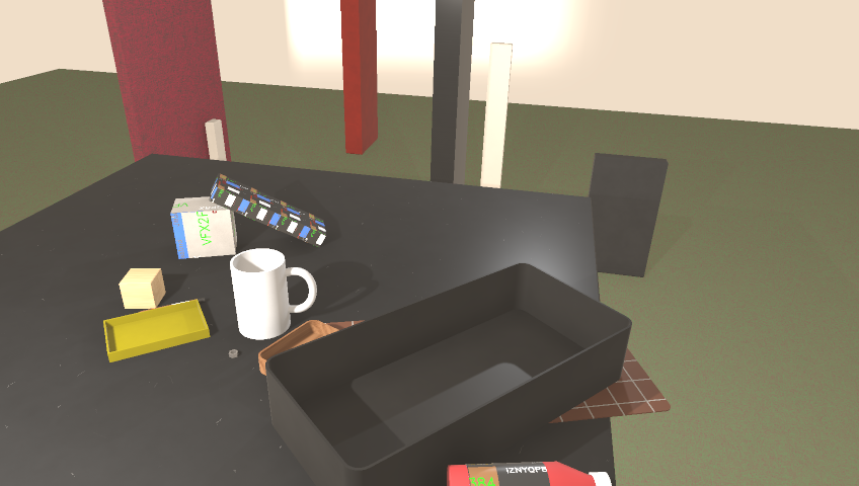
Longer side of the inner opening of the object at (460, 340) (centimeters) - 36.4 cm
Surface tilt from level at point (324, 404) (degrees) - 0 deg
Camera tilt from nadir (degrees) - 63 deg
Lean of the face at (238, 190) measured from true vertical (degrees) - 60 deg
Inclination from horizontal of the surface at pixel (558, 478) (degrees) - 15 deg
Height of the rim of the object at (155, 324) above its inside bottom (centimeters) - 1.1 cm
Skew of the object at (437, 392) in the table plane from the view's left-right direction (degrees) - 37 deg
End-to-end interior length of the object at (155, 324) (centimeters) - 10.9 cm
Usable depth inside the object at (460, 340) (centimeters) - 7.2 cm
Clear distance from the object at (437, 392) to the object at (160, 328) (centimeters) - 17.6 cm
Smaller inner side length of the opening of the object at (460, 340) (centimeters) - 17.3 cm
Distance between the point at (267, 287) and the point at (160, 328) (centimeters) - 16.2 cm
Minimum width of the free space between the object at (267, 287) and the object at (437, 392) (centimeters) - 12.3 cm
